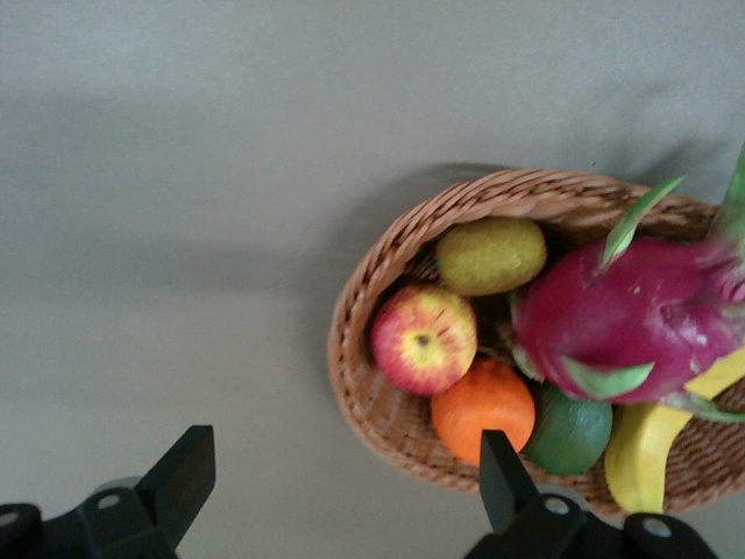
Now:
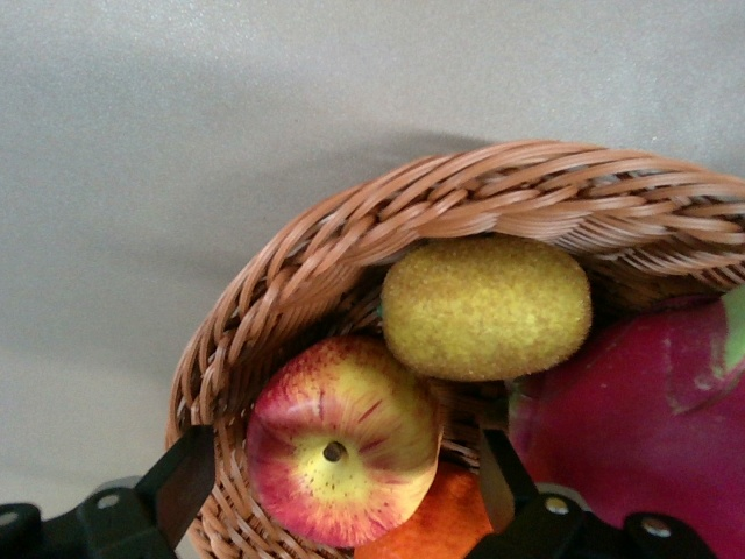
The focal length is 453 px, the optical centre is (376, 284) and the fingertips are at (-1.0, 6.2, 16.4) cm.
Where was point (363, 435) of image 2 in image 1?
[438, 327]
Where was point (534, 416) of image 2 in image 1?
[525, 307]
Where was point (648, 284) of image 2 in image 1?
[582, 232]
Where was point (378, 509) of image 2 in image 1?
[450, 366]
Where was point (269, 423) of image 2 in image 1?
[387, 329]
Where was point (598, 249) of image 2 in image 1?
[548, 218]
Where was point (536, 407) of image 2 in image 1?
[525, 303]
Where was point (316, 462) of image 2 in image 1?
[415, 347]
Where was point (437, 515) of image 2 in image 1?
[479, 379]
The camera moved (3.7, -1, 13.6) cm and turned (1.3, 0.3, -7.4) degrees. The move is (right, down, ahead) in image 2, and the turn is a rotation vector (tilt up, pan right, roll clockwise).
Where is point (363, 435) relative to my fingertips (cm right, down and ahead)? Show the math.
In image 1: (438, 327)
Lens distortion: small
Without the rotation = (438, 327) rotated by (-1.3, -0.3, 7.4) degrees = (429, 345)
Parallax in y = 345 - 435 = -90 px
Pixels from centre = 345 - 284 = 61 px
Depth = (focal length * move down - pixels from centre * move ahead) / parallax = (453 * (-1) - 61 * 13.6) / (-90) = (-453 - 829.6) / (-90) = -1282.6 / (-90) = 14.3 cm
Right of the camera = (x - centre x) * depth / focal length = (363 - 376) * 14.3 / 453 = -0.4 cm
Down from the camera = (y - centre y) * depth / focal length = (435 - 284) * 14.3 / 453 = 4.8 cm
Offset = (right, down, depth) - fingertips = (-0.4, 4.8, 14.3) - (-1.0, 6.2, 16.4) = (0.6, -1.4, -2.1) cm
Between the fingers? maybe
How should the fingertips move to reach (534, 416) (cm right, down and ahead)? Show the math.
In image 1: (525, 307)
Lens distortion: small
Without the rotation = (525, 307) rotated by (-1.3, -0.3, 7.4) degrees = (518, 336)
Parallax in y = 336 - 416 = -80 px
Pixels from centre = 336 - 284 = 52 px
Depth = (focal length * move down - pixels from centre * move ahead) / parallax = (453 * (-1) - 52 * 13.6) / (-80) = (-453 - 707.2) / (-80) = -1160.2 / (-80) = 14.5 cm
Right of the camera = (x - centre x) * depth / focal length = (534 - 376) * 14.5 / 453 = 5.1 cm
Down from the camera = (y - centre y) * depth / focal length = (416 - 284) * 14.5 / 453 = 4.2 cm
Offset = (right, down, depth) - fingertips = (5.1, 4.2, 14.5) - (-1.0, 6.2, 16.4) = (6.1, -2.0, -1.9) cm
Between the fingers? no
